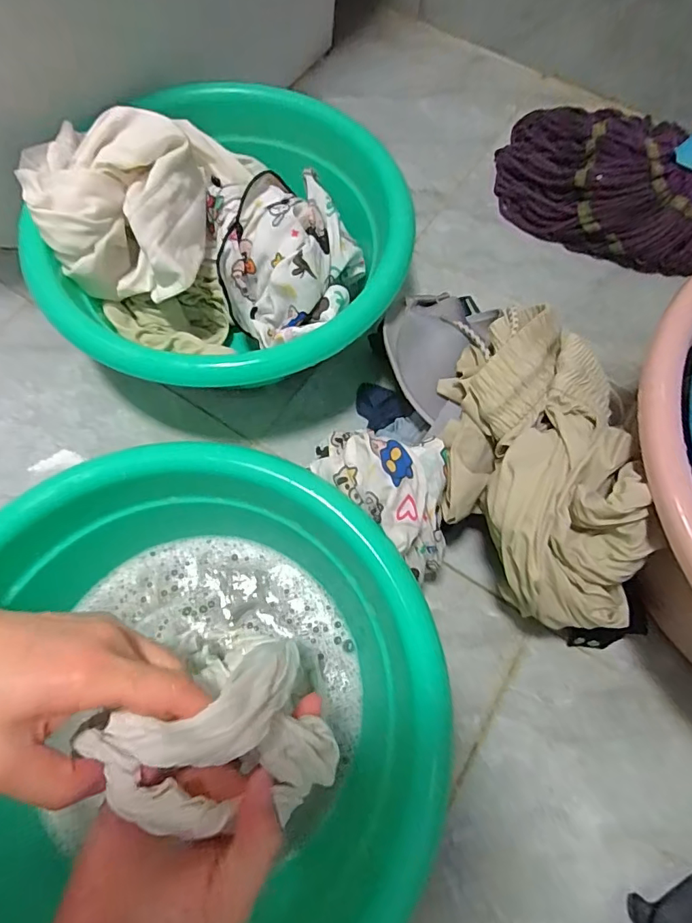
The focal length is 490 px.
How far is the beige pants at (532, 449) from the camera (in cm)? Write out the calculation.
Opposite edges: (540, 305), (552, 631)
Physical size ≈ 23.7 cm
Size in the image = √((552 − 540)² + (631 − 305)²) = 326 px
Distance = focal length × physical size / size in the image = 490 × 23.7 / 326 = 35.6 cm
